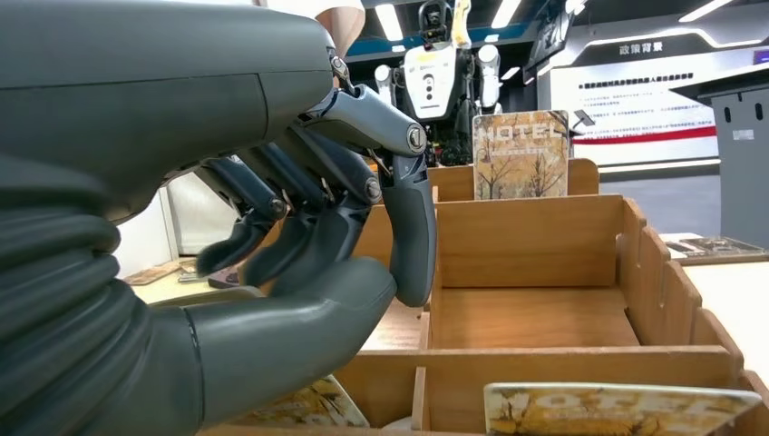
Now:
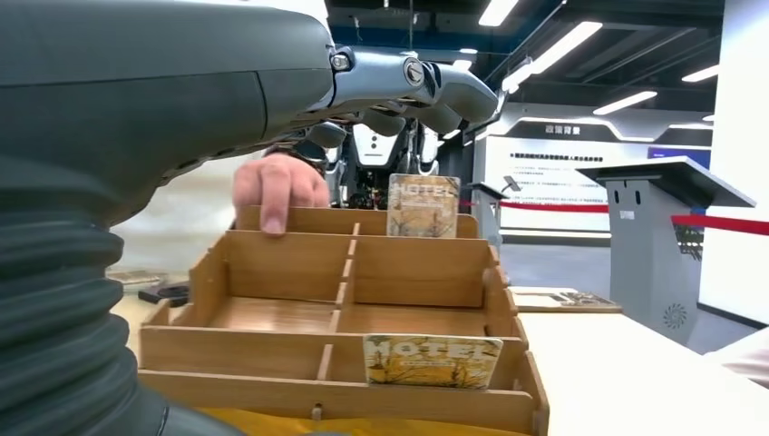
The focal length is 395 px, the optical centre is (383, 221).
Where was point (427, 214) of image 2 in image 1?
[526, 164]
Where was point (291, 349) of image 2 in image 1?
[371, 378]
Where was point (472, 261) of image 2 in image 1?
[599, 224]
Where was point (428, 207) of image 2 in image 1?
[527, 154]
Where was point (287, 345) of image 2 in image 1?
[364, 374]
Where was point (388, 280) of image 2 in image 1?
[483, 257]
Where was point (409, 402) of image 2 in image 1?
out of view
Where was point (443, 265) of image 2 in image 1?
[558, 232]
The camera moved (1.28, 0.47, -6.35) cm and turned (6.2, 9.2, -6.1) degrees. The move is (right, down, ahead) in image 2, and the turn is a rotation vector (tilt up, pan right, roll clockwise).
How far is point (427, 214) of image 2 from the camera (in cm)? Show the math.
In image 1: (526, 164)
Lens distortion: small
Without the rotation = (526, 164) rotated by (-6.2, -9.2, 6.1) degrees = (460, 220)
Shift in x = 460 - 427 = 33 px
Pixels from centre = 460 - 383 = 77 px
Depth = (focal length × move right - pixels from centre × move ahead) / shift = (395 × 1.28 - 77 × (-6.35)) / 33 = (505.6 - (-488.95)) / 33 = 994.55 / 33 = 30.1 cm
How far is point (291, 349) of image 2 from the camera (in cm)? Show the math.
In image 1: (371, 378)
Lens distortion: small
Without the rotation = (371, 378) rotated by (-6.2, -9.2, 6.1) degrees = (284, 428)
Shift in y = 428 - 349 = 79 px
Pixels from centre = 428 - 221 = 207 px
Depth = (focal length × move down - pixels from centre × move ahead) / shift = (395 × 0.47 - 207 × (-6.35)) / 79 = (185.65 - (-1314.45)) / 79 = 1500.1 / 79 = 19.0 cm
